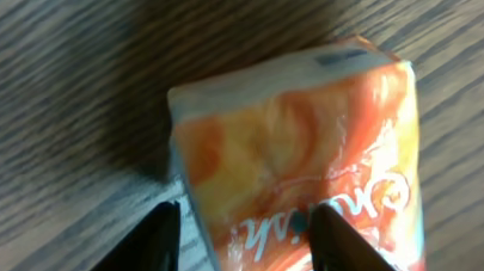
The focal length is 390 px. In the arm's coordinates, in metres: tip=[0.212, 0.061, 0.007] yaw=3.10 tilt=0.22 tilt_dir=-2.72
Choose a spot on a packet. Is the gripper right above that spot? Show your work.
Packet: pixel (295, 133)
Spot straight below the gripper: (248, 224)
Gap right in the image ≈ 0.009 m
Gap up in the image ≈ 0.027 m
Image right, in the arm's axes = (cos(yaw), sin(yaw)) = (cos(3.10), sin(3.10)) = (-0.999, 0.042)
Image up, in the arm's axes = (-sin(yaw), cos(yaw)) = (-0.042, -0.999)
Move = gap right × image right + gap up × image up = 0.009 × (-0.999, 0.042) + 0.027 × (-0.042, -0.999) = (-0.010, -0.027) m
Target = tip + move = (0.212, 0.061) + (-0.010, -0.027) = (0.202, 0.034) m
Length of the move = √((-0.010)² + (-0.027)²) = 0.029 m
Lined up (within 0.02 m)? 0.029 ≥ 0.02, so no
